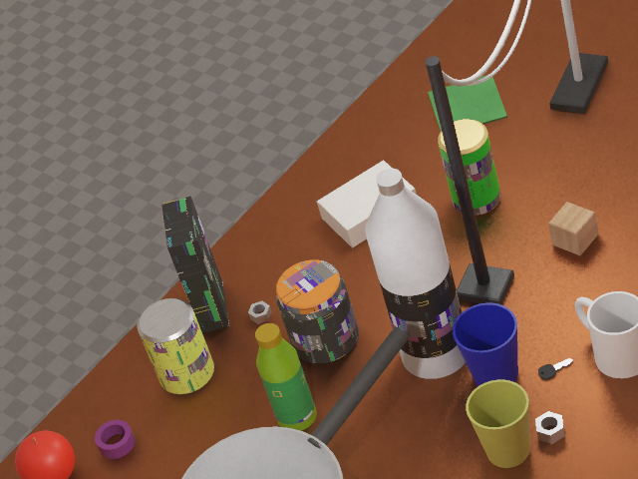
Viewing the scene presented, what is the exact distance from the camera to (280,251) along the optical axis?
2.732 metres

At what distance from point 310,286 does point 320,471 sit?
252mm

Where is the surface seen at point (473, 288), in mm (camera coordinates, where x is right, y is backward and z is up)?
(197, -2588, -63)

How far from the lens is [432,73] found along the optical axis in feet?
7.657

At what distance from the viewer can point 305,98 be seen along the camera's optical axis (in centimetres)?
436.1

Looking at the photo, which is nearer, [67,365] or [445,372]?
[445,372]

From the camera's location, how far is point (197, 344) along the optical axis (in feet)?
8.360

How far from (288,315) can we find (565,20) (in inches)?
23.01

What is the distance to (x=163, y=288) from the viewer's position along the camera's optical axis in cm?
405.0

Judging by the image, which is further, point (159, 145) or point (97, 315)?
point (159, 145)

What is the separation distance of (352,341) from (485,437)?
28.4 cm

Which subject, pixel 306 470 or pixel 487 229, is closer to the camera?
pixel 306 470

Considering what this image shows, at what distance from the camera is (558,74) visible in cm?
285.8

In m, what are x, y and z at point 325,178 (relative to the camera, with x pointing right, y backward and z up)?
(0.009, -2.814, 0.085)

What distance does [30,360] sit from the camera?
13.095 feet

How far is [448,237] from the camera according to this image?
2683 mm

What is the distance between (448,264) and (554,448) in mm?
252
